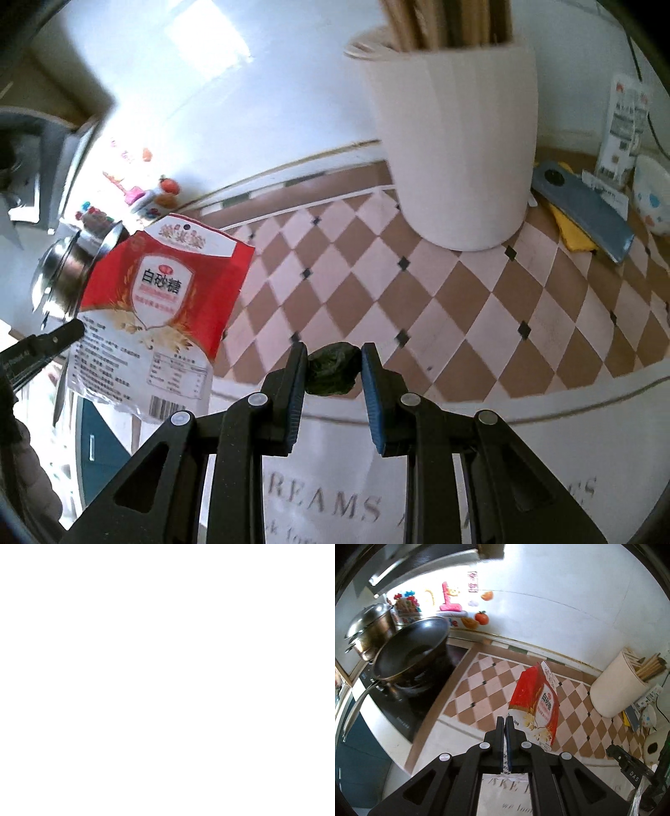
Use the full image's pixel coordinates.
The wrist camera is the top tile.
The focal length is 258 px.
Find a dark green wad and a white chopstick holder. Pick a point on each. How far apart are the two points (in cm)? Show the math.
Dark green wad: at (334, 368), depth ≈ 11.3 cm
White chopstick holder: at (456, 142), depth ≈ 14.0 cm
Difference in the image plane ≈ 15.7 cm
Depth difference = 14.0 − 11.3 = 2.7 cm
Distance = √(difference in the image plane² + depth difference²) = √(15.7² + 2.7²) = 15.9 cm
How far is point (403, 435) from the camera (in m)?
0.066
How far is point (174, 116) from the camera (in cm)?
28.5
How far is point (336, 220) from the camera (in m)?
0.335
